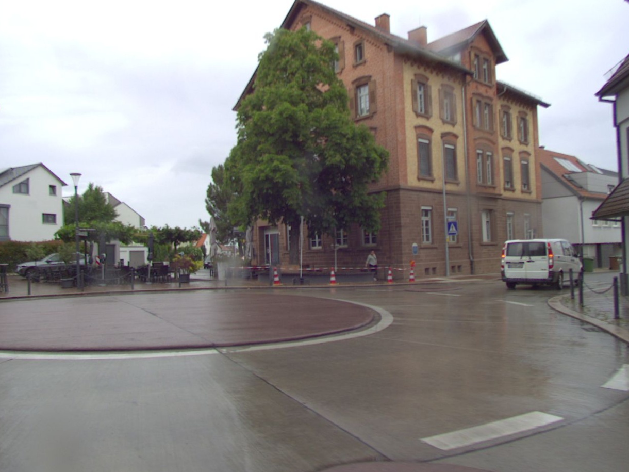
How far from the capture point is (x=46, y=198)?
4497 cm

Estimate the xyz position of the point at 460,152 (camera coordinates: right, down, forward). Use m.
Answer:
(9.03, -5.05, 32.75)

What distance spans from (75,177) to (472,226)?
20.9 metres

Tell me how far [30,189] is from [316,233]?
30.7 metres

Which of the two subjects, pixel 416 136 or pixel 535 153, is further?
pixel 535 153

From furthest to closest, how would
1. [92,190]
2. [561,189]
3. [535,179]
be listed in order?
[92,190] > [561,189] > [535,179]

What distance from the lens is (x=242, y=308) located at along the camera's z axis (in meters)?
13.1

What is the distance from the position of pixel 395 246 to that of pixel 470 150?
9.53 metres

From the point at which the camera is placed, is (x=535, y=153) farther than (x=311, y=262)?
Yes

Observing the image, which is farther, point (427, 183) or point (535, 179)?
point (535, 179)

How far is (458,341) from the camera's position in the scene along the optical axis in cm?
2964

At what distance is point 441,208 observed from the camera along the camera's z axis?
30.5 m

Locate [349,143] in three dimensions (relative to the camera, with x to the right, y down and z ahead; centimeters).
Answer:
(159, -418, 2401)

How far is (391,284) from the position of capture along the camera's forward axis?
24.4 metres

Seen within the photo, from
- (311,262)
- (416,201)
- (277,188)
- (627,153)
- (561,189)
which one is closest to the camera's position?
(627,153)

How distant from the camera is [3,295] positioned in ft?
65.1

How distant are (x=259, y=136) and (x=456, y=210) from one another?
13719mm

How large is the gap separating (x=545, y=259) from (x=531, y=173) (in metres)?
24.2

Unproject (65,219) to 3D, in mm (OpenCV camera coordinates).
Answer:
(-27514, -1785, 55151)

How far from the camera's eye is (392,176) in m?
28.2

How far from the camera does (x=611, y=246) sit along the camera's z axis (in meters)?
48.6

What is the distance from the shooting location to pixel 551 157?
51594mm

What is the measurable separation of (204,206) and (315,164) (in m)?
32.1
